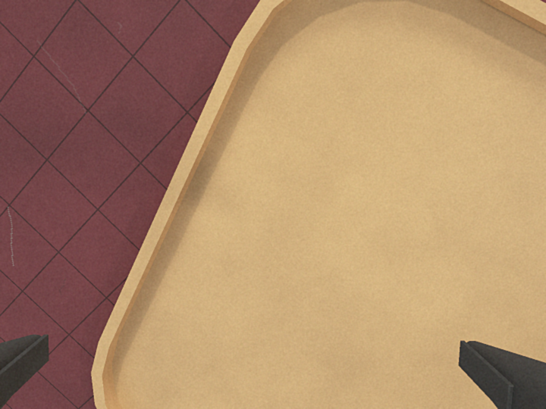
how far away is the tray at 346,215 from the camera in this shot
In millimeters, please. 194 mm
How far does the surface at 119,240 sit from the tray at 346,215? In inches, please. 4.3 in
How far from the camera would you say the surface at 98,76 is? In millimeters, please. 197 mm
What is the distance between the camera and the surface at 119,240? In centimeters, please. 21.6 cm
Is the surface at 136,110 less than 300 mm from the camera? Yes
